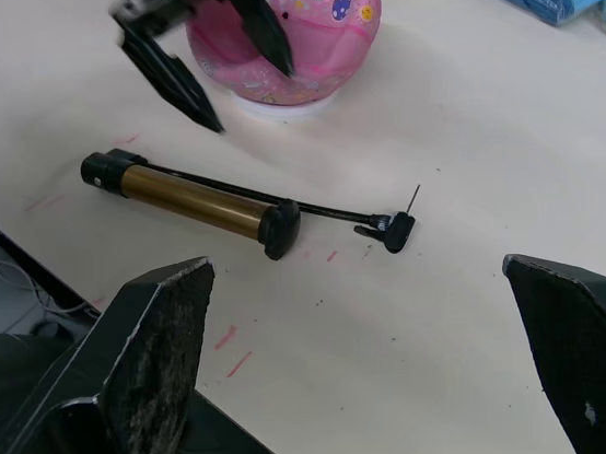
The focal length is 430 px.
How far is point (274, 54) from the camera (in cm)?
29.4
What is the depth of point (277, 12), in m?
0.35
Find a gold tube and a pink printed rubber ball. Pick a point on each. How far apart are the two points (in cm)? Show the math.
Gold tube: pixel (229, 212), depth ≈ 30.7 cm
Pink printed rubber ball: pixel (329, 21), depth ≈ 33.6 cm
Offset in the image plane ≈ 17.0 cm
Depth offset = 33.6 - 30.7 = 2.9 cm
Straight-line distance = √(offset in the image plane² + depth offset²) = √(17.0² + 2.9²) = 17.2 cm
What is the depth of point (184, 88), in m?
0.27
